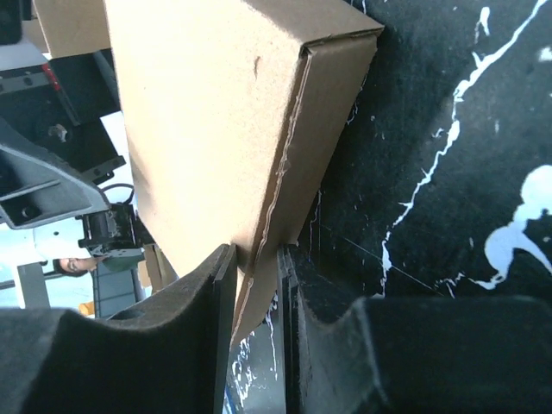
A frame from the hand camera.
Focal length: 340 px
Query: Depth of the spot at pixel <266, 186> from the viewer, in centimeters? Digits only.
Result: 10.7
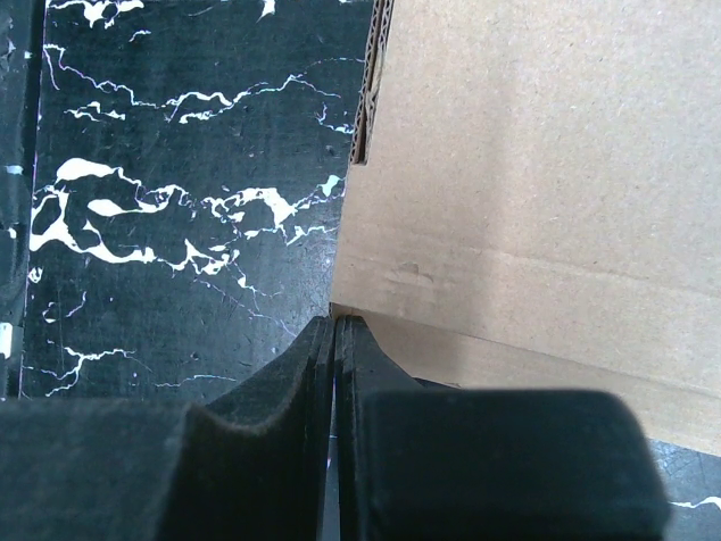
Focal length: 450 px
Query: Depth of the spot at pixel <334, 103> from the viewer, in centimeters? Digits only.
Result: 16.1
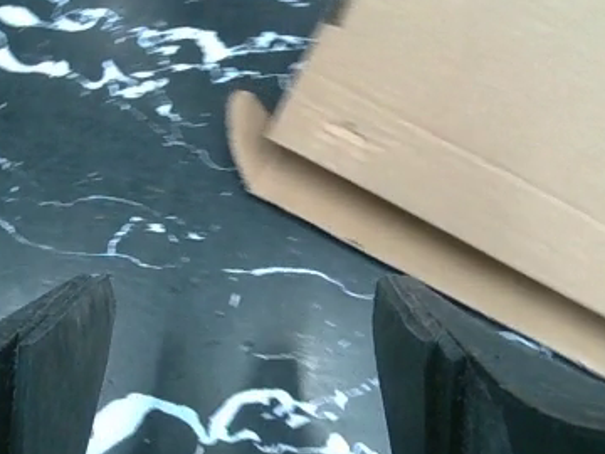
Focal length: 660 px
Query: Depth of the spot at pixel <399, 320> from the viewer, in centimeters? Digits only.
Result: 12.5
